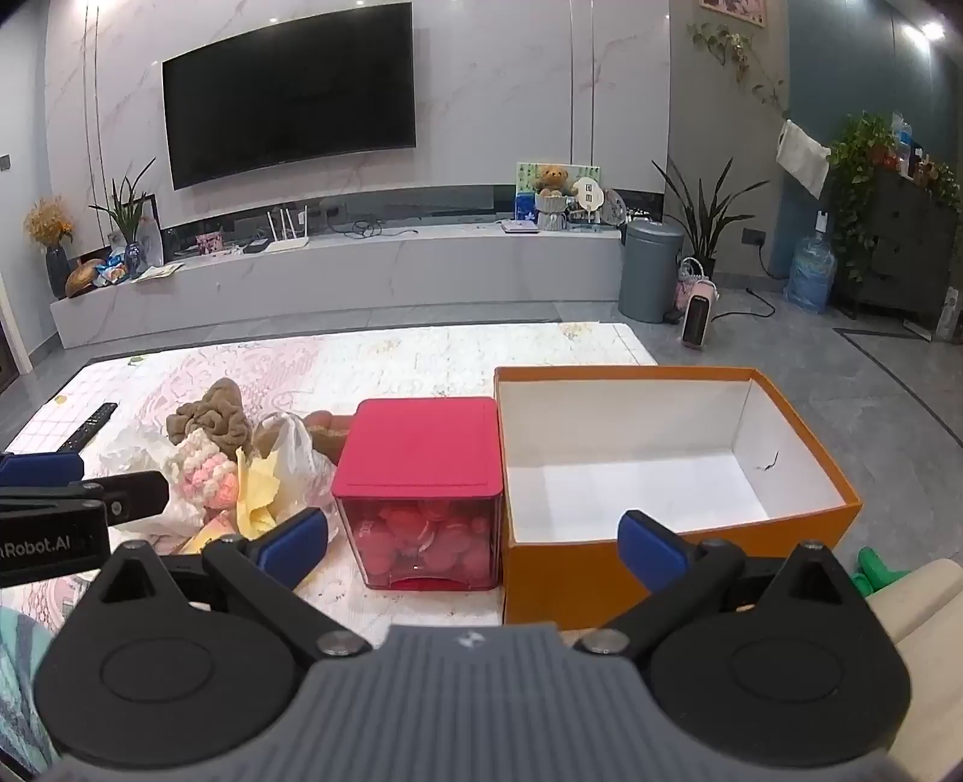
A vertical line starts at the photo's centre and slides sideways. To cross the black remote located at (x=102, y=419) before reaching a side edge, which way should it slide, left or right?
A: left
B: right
A

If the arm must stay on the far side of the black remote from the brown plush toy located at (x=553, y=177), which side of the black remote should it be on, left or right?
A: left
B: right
A

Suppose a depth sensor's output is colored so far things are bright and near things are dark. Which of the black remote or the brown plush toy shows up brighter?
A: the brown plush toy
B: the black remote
A

